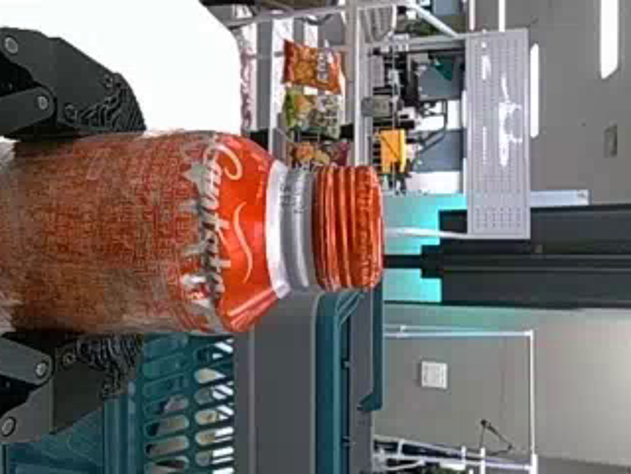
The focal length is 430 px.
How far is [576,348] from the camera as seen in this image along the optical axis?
2.032 metres

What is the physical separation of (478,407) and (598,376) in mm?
560

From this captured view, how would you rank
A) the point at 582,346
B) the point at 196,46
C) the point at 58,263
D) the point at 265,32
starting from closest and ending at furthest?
1. the point at 58,263
2. the point at 196,46
3. the point at 582,346
4. the point at 265,32

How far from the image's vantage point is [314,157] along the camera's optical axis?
59.64 inches

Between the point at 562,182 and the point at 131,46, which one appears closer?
the point at 131,46

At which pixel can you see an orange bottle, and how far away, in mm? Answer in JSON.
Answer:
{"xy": [101, 232], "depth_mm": 121}

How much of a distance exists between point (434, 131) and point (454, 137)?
15.25 inches

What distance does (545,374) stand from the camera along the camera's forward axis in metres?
2.065

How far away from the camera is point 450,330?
206.1 cm

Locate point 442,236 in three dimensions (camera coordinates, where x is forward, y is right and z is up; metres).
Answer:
(1.391, 0.408, 0.003)

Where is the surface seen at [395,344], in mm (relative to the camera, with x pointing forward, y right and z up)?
(2260, 417, -565)

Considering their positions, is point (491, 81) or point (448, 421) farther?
point (448, 421)

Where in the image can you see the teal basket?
(348, 394)

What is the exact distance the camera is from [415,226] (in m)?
2.122

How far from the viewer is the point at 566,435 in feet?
6.695

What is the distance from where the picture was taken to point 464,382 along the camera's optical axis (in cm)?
216.9

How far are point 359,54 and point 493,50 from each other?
0.452m

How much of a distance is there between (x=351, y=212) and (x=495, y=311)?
7.281 ft

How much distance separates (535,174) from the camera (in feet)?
17.880
